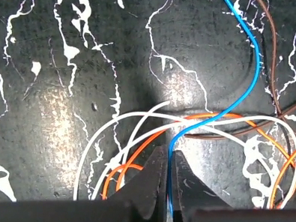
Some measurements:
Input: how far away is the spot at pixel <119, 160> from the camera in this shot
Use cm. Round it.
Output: I'd estimate 18 cm.
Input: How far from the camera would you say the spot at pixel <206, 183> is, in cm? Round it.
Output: Maybe 18 cm.
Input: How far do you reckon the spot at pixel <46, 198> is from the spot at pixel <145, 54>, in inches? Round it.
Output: About 4 in, straight-line.
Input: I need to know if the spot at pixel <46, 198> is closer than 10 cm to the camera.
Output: No
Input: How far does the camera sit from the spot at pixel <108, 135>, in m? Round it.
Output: Roughly 0.18 m from the viewpoint.
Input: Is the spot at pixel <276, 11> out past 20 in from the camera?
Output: No
